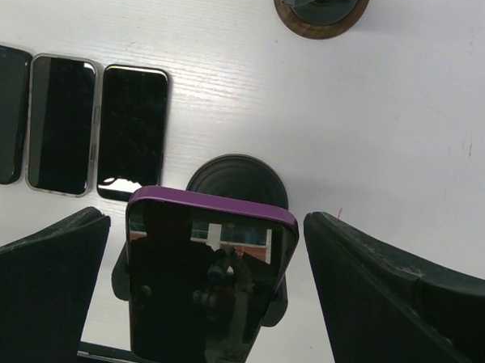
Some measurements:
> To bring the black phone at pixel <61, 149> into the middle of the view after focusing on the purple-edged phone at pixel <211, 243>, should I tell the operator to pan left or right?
left
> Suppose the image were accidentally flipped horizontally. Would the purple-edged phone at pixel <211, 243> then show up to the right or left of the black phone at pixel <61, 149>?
left
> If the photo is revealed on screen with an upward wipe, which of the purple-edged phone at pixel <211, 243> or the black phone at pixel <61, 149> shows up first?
the purple-edged phone
